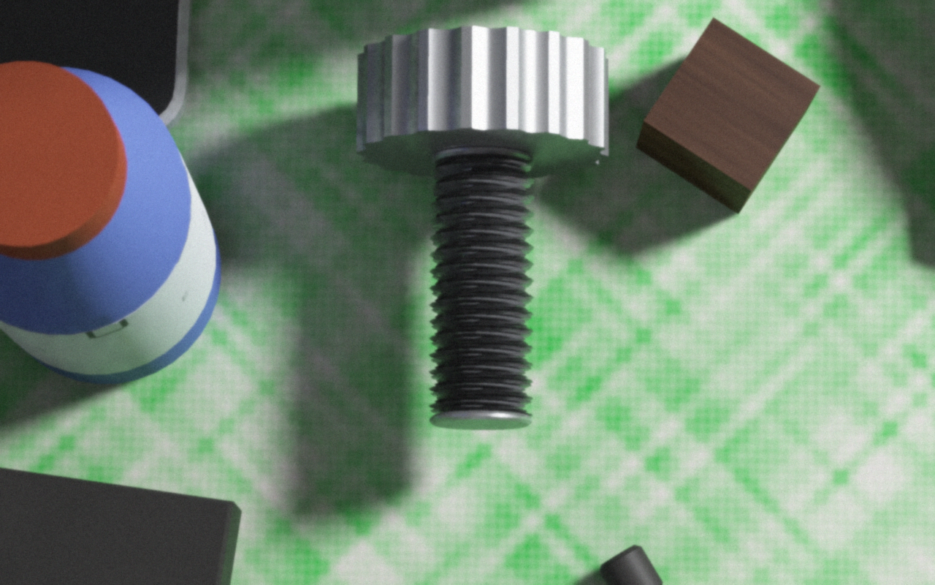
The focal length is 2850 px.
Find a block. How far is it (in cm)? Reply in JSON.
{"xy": [726, 115], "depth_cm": 54.3}
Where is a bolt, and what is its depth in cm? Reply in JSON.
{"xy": [483, 166], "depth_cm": 53.5}
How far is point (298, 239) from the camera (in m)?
0.564
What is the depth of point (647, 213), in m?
0.565
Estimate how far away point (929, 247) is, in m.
0.564
